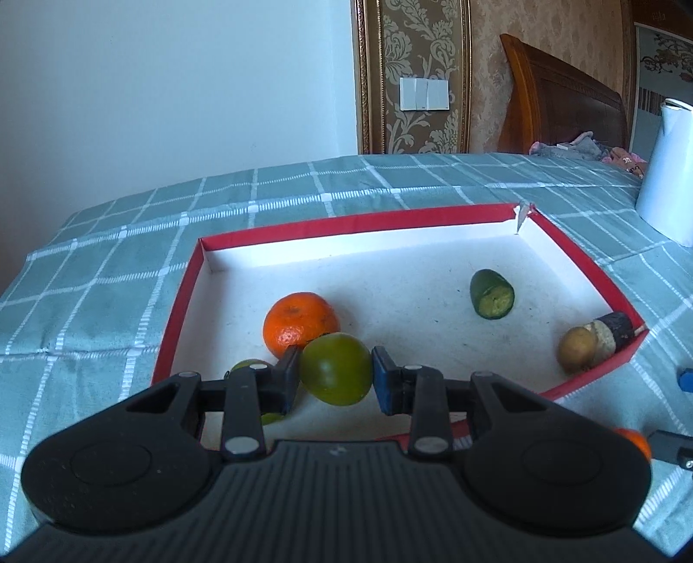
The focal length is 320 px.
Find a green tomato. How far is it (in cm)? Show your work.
Pixel: (337, 368)
Endpoints: (336, 332), (336, 406)
Apparent size = 406 - 332 = 74 px
Actual size ~ 3.3 cm
Depth = focal length * actual size / apparent size = 320 * 3.3 / 74 = 14.3 cm
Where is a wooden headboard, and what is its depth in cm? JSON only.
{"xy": [563, 108], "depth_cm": 98.4}
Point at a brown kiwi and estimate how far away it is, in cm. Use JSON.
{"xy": [576, 349], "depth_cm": 15.6}
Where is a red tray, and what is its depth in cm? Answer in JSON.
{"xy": [176, 312], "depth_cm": 19.0}
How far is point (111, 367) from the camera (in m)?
0.187
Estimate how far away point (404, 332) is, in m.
0.210
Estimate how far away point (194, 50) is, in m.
0.527
